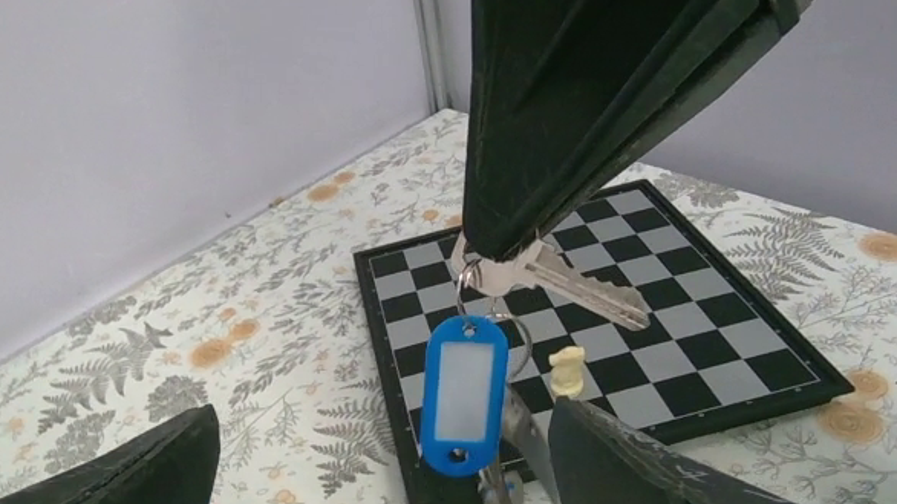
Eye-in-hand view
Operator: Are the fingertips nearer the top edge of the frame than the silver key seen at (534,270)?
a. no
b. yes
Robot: a. no
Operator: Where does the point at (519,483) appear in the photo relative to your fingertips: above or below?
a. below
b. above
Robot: a. below
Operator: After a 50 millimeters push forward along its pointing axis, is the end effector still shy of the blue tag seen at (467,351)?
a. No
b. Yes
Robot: a. No
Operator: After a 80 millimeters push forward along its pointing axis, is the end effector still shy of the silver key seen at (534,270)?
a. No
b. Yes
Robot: a. No
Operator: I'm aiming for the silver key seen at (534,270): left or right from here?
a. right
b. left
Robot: a. right
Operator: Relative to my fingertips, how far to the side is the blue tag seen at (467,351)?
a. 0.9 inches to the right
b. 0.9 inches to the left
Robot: a. 0.9 inches to the right
